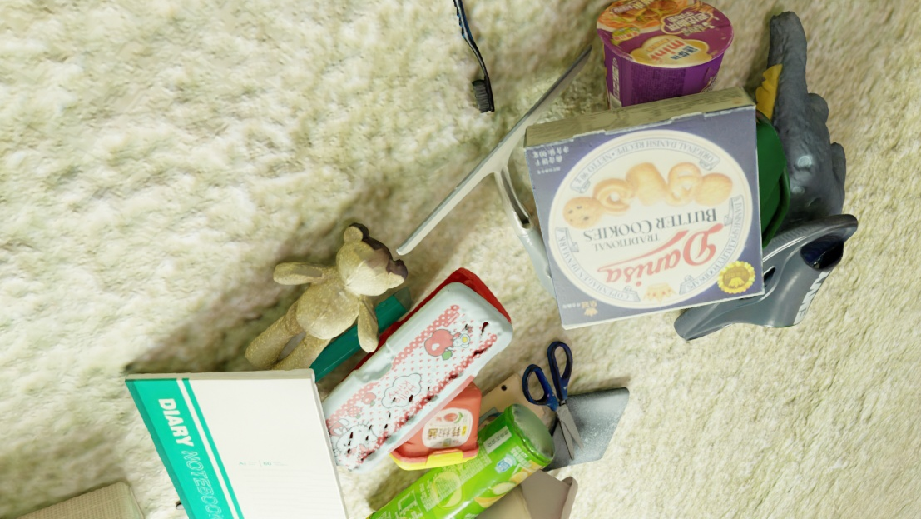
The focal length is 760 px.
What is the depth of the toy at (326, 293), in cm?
63.7
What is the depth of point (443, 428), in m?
0.711
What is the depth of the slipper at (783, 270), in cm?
84.5
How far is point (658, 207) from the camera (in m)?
0.618
